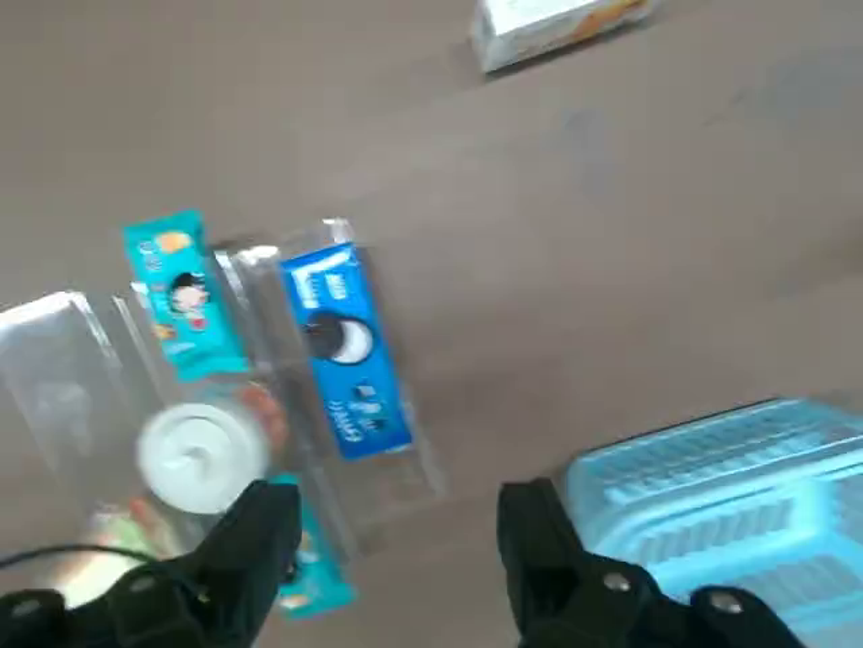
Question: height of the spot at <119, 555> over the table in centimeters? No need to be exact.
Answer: 18 cm

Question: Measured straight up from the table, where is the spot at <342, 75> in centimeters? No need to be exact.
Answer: 0 cm

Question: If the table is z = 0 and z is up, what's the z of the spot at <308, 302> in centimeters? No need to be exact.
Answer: 9 cm

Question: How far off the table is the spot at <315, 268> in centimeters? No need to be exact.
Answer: 9 cm

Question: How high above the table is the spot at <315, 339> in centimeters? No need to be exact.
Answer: 9 cm

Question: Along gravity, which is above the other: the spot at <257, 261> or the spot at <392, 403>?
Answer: The spot at <392, 403>

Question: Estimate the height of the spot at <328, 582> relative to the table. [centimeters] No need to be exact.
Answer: 12 cm

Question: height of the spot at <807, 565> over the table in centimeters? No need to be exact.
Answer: 3 cm

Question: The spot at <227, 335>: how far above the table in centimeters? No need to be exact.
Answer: 12 cm

